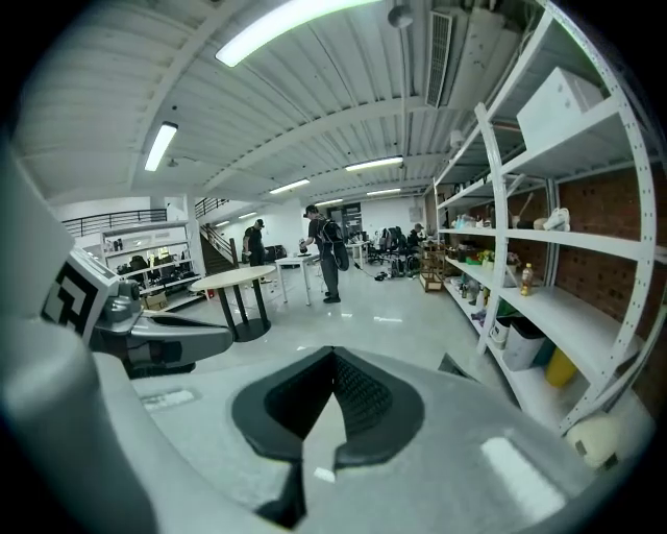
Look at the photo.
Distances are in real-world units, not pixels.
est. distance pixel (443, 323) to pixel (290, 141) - 3.39 m.
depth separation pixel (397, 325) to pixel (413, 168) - 2.31 m.
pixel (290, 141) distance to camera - 2.11 m.
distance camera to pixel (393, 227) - 5.25 m.
